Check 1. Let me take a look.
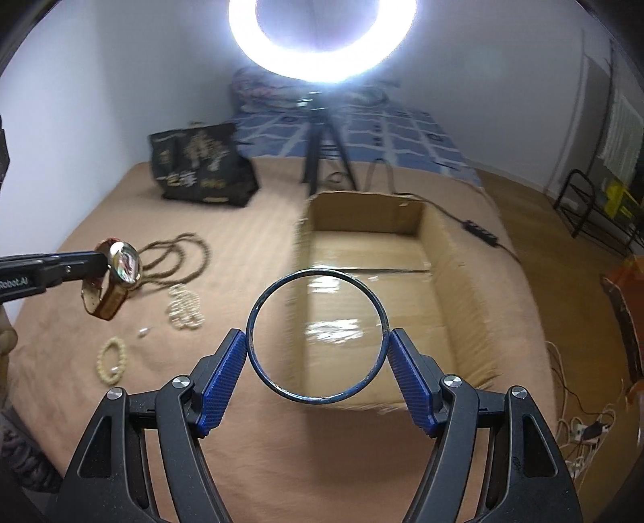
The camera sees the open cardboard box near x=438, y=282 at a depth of 277 mm.
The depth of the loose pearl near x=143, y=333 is 245 mm.
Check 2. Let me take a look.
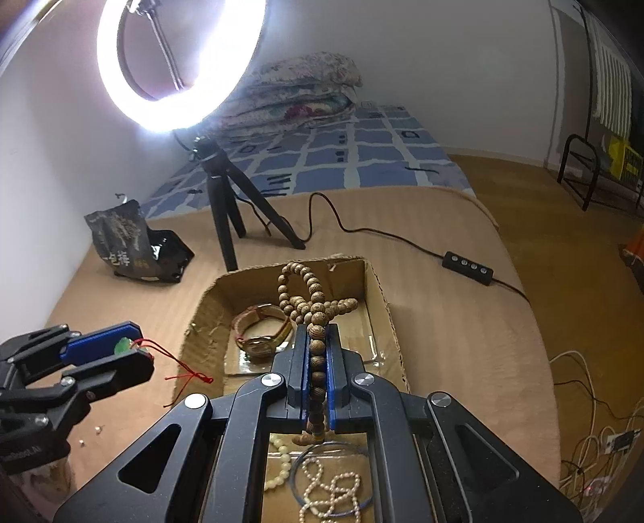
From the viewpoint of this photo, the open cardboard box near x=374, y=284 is 216 mm away.
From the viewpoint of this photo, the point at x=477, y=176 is 1096 mm away.
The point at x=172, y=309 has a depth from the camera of 314 mm.
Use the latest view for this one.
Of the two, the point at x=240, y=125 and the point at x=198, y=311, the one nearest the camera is the point at x=198, y=311.
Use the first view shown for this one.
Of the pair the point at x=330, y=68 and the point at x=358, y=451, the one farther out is the point at x=330, y=68.
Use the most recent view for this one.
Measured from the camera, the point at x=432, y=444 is 53 mm away.
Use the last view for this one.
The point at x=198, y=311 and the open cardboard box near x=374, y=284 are 169 mm apart.
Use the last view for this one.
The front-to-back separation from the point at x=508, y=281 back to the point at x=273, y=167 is 389 mm.
